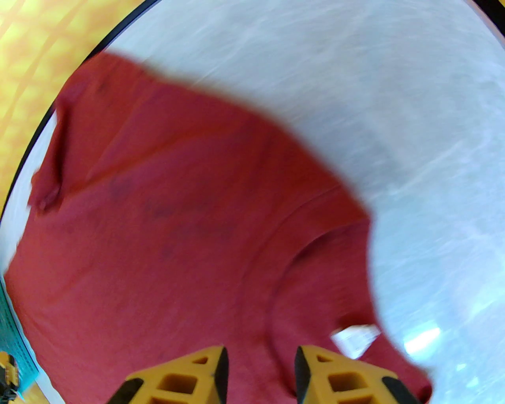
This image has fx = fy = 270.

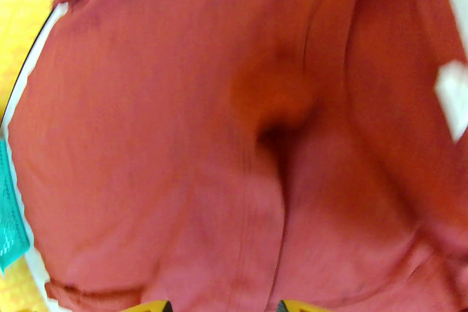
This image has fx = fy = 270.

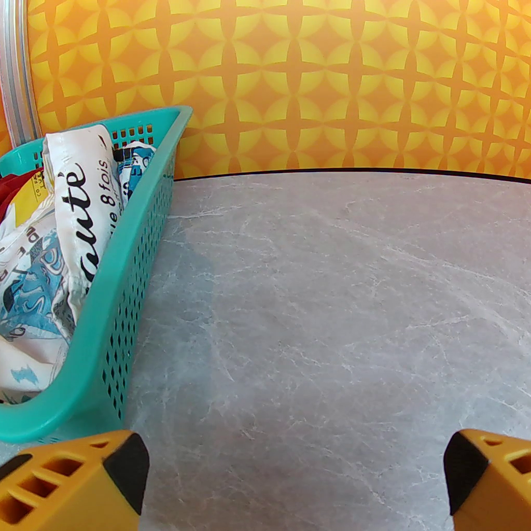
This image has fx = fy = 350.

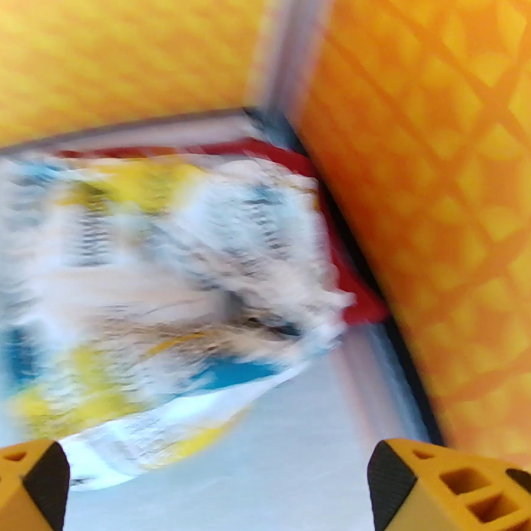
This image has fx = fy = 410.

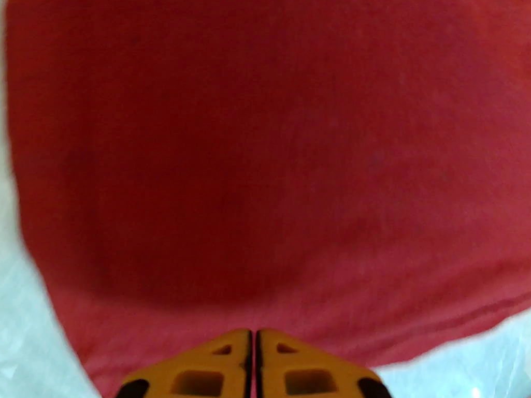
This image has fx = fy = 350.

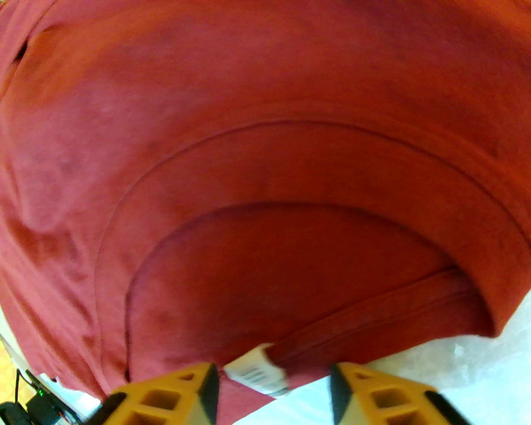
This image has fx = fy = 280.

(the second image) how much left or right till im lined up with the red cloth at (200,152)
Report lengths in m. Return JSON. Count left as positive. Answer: {"left_m": 0.012}
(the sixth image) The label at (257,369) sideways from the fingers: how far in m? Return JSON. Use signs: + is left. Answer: {"left_m": 0.006}
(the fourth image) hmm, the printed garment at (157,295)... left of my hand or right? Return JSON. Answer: {"result": "left"}
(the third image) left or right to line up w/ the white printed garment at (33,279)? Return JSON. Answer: {"result": "left"}
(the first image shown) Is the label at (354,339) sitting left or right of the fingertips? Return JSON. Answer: {"result": "right"}
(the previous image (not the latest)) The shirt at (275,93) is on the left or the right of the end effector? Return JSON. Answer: {"result": "right"}
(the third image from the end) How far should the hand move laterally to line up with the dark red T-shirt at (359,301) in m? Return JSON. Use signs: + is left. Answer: {"left_m": -0.138}
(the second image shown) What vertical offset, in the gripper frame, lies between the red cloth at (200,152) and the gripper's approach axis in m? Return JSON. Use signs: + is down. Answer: {"down_m": -0.022}
